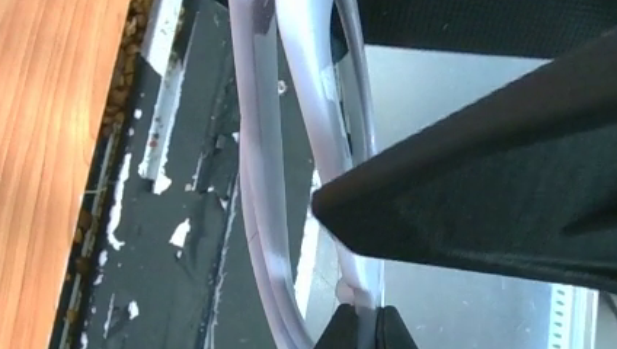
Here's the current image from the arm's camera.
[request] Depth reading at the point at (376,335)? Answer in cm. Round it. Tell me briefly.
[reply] About 12 centimetres.
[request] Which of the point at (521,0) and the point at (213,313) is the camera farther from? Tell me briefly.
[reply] I think the point at (213,313).
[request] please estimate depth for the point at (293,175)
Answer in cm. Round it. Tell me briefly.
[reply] It's about 37 centimetres away.
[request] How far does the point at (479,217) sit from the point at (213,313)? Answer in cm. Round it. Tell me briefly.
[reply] About 26 centimetres apart.
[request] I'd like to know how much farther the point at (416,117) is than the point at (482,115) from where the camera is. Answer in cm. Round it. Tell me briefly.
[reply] The point at (416,117) is 40 centimetres farther back.
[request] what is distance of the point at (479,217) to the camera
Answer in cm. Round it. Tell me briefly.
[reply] Somewhere near 8 centimetres.
